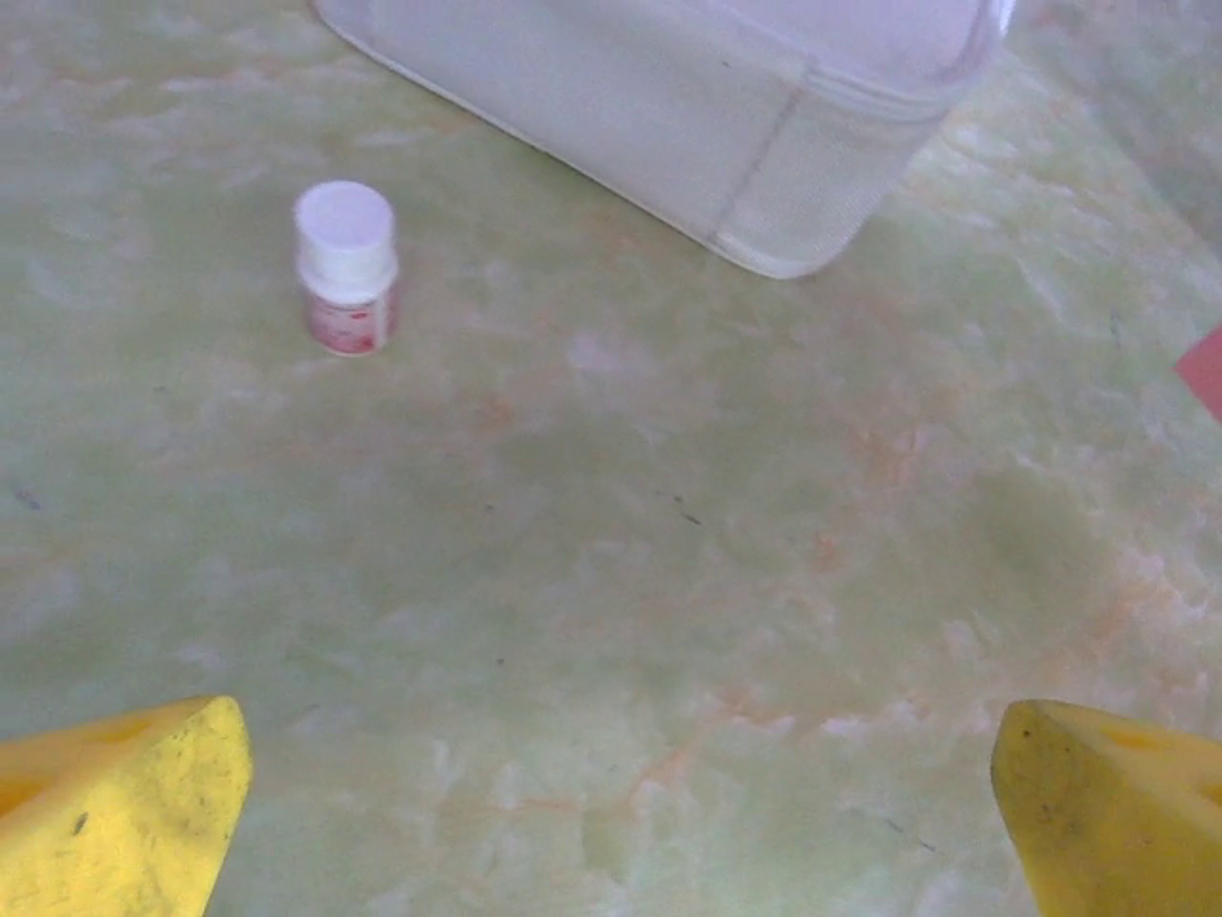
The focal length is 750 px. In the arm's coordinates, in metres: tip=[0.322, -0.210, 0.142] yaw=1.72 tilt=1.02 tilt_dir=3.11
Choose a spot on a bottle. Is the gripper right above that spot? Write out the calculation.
Bottle: at (346, 220)
Going straight down, the gripper lands at: (490, 773)
Offset right in the image ≈ -0.059 m
Offset up in the image ≈ 0.133 m
Image right, in the arm's axes = (cos(yaw), sin(yaw)) = (cos(1.72), sin(1.72)) = (-0.149, 0.989)
Image up, in the arm's axes = (-sin(yaw), cos(yaw)) = (-0.989, -0.149)
Move = offset right × image right + offset up × image up = -0.059 × (-0.149, 0.989) + 0.133 × (-0.989, -0.149) = (-0.123, -0.078) m
Target = tip + move = (0.322, -0.210) + (-0.123, -0.078) = (0.199, -0.288) m
Distance to move = √((-0.123)² + (-0.078)²) = 0.146 m
Lined up (within 0.02 m)? 0.146 ≥ 0.02, so no
